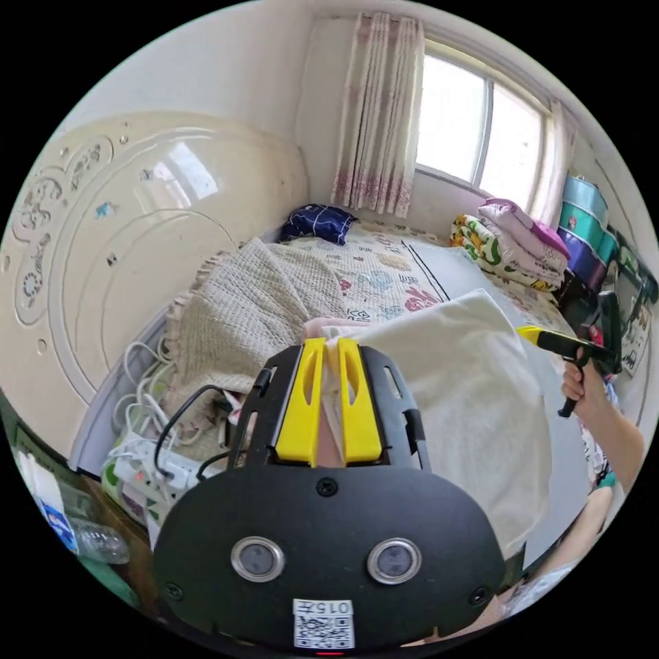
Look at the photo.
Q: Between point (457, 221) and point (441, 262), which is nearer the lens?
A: point (441, 262)
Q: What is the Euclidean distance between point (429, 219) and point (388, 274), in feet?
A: approx. 4.1ft
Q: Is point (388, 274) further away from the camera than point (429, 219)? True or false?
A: false
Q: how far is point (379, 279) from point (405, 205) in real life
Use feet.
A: approx. 3.6ft
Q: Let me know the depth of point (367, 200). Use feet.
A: approx. 4.5ft
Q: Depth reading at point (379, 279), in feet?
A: approx. 2.3ft
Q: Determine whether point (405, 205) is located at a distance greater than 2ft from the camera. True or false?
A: true
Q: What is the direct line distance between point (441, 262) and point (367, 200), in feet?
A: approx. 2.9ft
